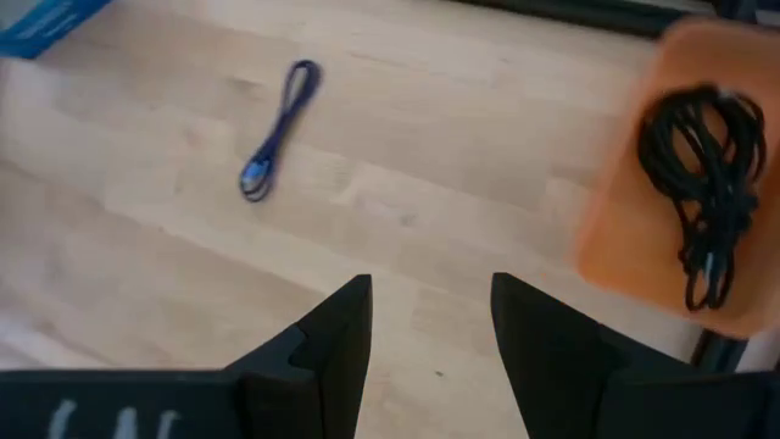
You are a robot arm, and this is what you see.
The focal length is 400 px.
> Would a move to the left bring the gripper in line with the orange tray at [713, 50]? (Y/N)
N
> In the gripper's own coordinates, how far up or down is the orange tray from its approach axis? Use centimetres. Round it.
Up: 7cm
> I need the approach-axis distance from the fingertips to the orange tray. Use centimetres. Round it.
About 21cm
